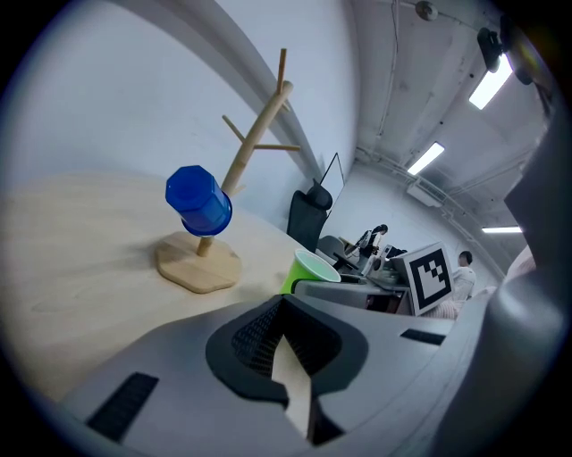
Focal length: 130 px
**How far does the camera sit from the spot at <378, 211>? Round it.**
Looks like 339 cm.

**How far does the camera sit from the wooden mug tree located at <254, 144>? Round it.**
Looks like 18 cm.

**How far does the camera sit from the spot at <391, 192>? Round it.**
Looks like 327 cm.

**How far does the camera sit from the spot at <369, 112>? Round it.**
Looks like 180 cm.

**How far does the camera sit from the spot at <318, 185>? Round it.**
Looks like 99 cm.

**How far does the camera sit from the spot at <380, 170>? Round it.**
Looks like 340 cm.

